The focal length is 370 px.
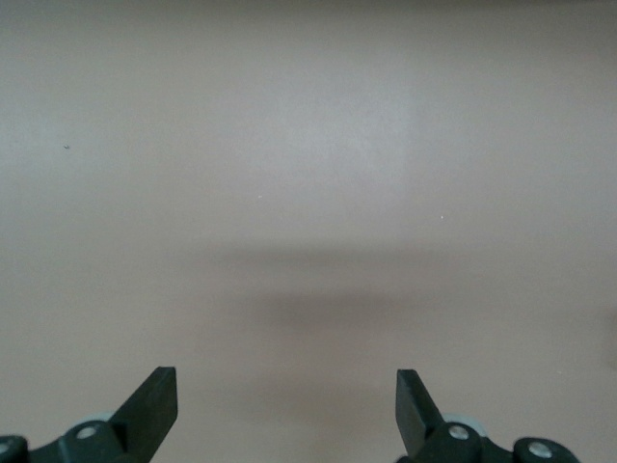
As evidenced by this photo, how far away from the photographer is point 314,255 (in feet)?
1.90

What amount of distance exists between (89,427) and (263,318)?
0.50 m

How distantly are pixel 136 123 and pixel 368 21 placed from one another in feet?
1.23

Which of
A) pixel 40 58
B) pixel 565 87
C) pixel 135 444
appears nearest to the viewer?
pixel 135 444

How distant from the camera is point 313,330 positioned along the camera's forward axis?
596 millimetres

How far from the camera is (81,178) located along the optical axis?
23.09 inches

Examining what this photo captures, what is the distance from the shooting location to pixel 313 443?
0.62 meters

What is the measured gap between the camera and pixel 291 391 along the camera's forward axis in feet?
2.01

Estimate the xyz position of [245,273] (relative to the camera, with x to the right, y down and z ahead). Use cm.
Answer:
(-10.4, 6.0, 59.0)

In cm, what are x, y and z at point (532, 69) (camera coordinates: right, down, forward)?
(31.1, -23.3, 52.0)

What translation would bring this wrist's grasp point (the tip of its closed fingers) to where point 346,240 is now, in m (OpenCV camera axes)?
(0.064, -0.055, 0.408)

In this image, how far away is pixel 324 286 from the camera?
585 mm

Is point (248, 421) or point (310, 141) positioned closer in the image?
point (310, 141)

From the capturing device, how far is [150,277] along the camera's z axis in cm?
60.2

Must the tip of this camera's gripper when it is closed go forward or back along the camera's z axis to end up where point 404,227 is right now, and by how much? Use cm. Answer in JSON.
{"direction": "forward", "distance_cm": 40.0}

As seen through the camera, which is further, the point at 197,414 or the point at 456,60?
the point at 197,414

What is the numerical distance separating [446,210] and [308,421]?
1.335 feet

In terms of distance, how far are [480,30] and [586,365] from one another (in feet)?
1.73

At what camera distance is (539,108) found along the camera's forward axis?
0.53 m

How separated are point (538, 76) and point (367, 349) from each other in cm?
47.2

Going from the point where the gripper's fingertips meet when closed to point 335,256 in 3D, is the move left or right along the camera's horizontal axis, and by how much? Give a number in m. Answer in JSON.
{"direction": "right", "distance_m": 0.048}

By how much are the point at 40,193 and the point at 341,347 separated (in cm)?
54.4

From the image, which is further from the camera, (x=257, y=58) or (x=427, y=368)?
(x=427, y=368)

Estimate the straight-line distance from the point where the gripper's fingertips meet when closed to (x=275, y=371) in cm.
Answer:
47.7

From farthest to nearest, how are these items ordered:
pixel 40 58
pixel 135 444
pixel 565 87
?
pixel 40 58, pixel 565 87, pixel 135 444

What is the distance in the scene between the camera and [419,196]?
0.56 m

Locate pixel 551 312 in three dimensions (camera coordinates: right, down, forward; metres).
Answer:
(0.368, 0.117, 0.567)
